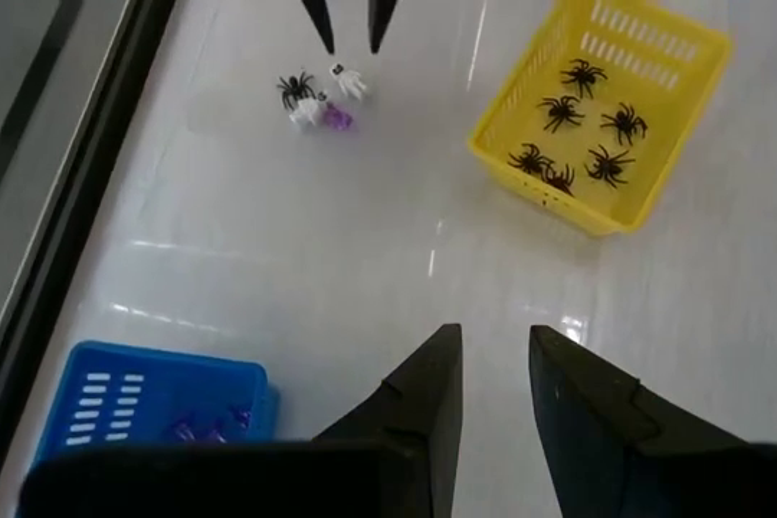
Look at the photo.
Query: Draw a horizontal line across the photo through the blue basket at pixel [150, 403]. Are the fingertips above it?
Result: yes
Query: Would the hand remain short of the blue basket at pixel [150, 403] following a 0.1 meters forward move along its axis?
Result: yes
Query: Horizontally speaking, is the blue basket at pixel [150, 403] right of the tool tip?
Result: no
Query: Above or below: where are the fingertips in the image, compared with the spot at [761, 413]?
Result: above
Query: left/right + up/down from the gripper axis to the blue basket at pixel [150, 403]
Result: left: 0.204 meters, down: 0.128 meters
